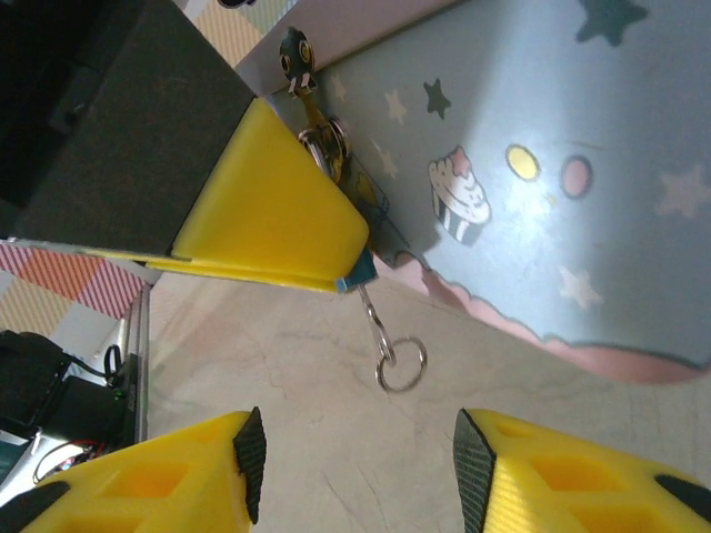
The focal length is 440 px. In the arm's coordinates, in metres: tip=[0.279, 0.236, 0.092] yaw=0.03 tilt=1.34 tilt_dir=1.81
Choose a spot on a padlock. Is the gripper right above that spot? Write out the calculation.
Padlock: pixel (358, 274)
Going straight down, the gripper lands at: (538, 519)
Error right in the image ≈ 0.011 m (measured parallel to the ground, though from here the point appears left of the landing spot)
Error up in the image ≈ 0.032 m
Image right, in the arm's axes = (cos(yaw), sin(yaw)) = (cos(0.03), sin(0.03)) = (1.000, 0.030)
Image up, in the arm's axes = (-sin(yaw), cos(yaw)) = (-0.030, 1.000)
Move = error right × image right + error up × image up = 0.011 × (1.000, 0.030) + 0.032 × (-0.030, 1.000) = (0.010, 0.032) m
New position = tip + move = (0.279, 0.236) + (0.010, 0.032) = (0.289, 0.268) m
Distance to move = √(0.010² + 0.032²) = 0.034 m
Lined up (within 0.02 m)? 0.034 ≥ 0.02, so no
